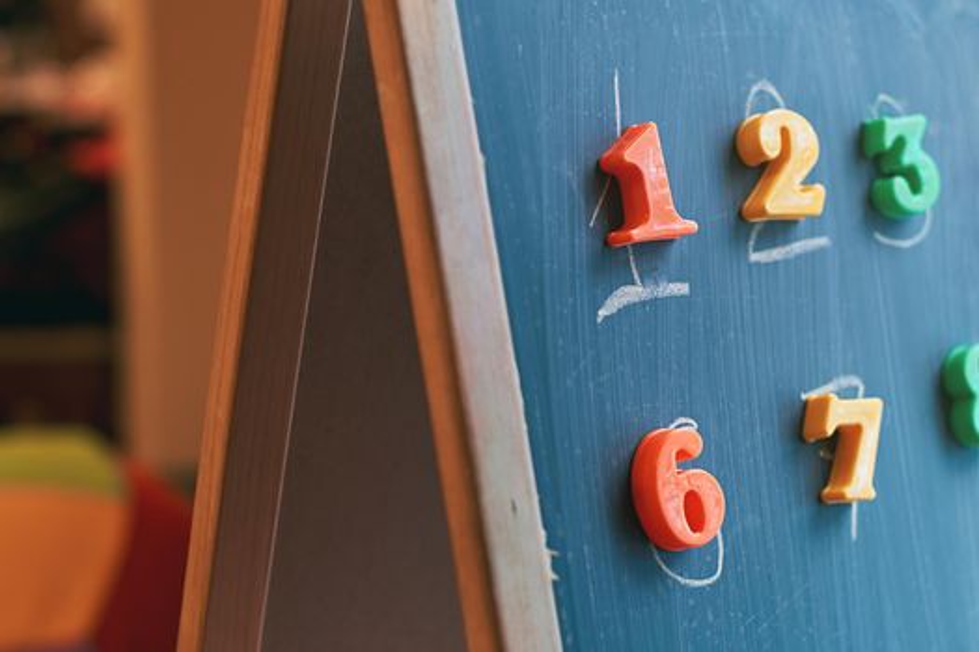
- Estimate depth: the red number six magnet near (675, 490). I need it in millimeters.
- I'd estimate 603 mm.
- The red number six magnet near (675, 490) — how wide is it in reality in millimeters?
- I'd estimate 25 mm.
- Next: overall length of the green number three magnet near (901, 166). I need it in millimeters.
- Roughly 33 mm at its longest.
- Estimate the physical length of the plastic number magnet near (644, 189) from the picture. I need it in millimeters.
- Looks like 33 mm.
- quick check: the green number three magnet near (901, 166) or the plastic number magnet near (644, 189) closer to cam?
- The plastic number magnet is closer.
